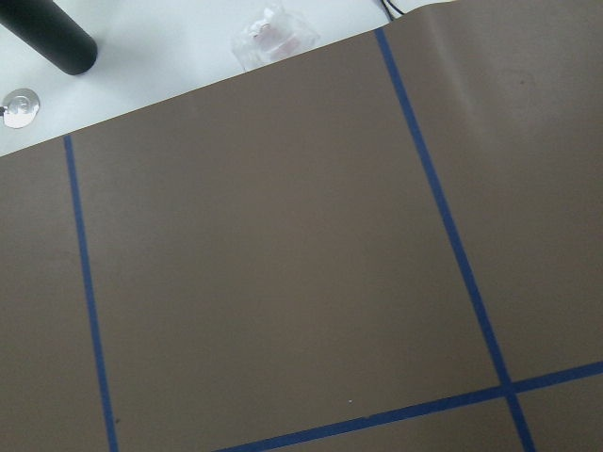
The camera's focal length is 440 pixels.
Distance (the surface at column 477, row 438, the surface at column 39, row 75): 32.0 in
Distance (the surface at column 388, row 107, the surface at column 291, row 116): 4.4 in
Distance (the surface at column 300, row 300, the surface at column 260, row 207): 4.5 in
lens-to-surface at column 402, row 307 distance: 17.5 in
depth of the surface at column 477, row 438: 16.0 in
